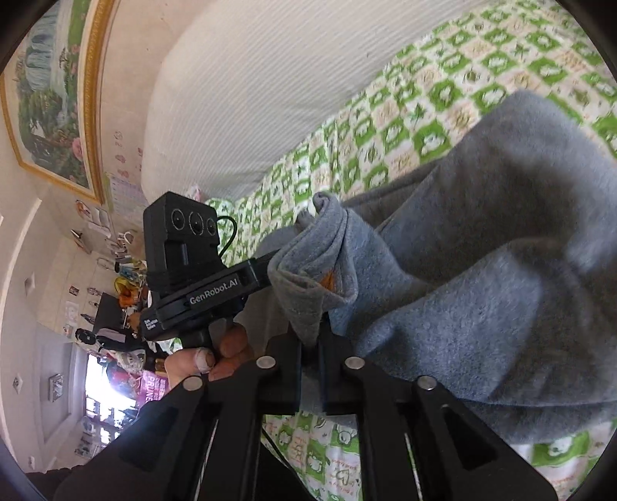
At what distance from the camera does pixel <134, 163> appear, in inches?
About 32.7 inches
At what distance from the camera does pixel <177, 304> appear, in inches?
About 4.9 inches
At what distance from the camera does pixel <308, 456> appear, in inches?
About 6.8 inches
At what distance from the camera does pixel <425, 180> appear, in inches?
About 5.8 inches
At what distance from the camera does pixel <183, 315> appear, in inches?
About 4.9 inches
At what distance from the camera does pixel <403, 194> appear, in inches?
About 6.8 inches
